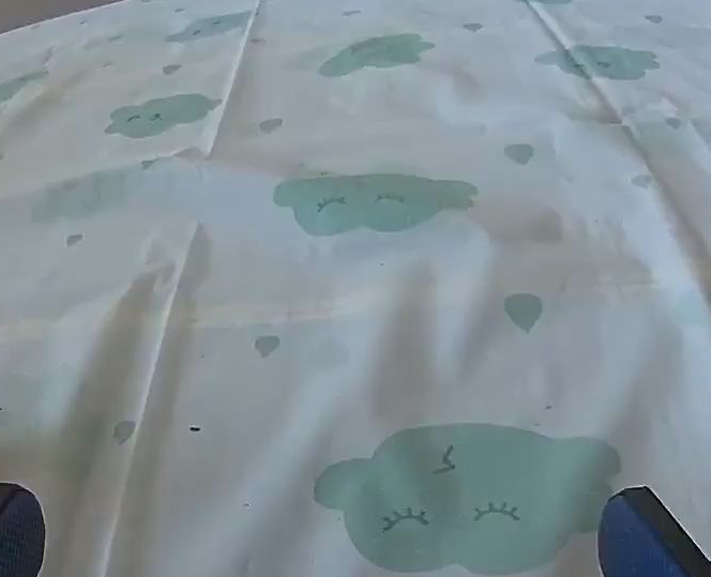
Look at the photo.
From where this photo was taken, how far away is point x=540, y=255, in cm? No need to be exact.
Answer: 21 centimetres.
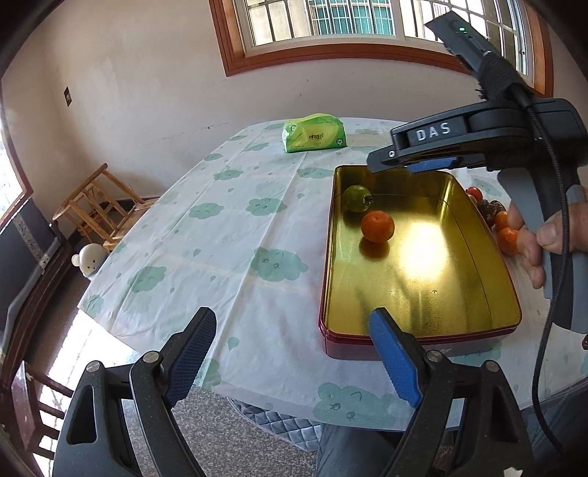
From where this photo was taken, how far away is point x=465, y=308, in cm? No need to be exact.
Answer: 17 centimetres.
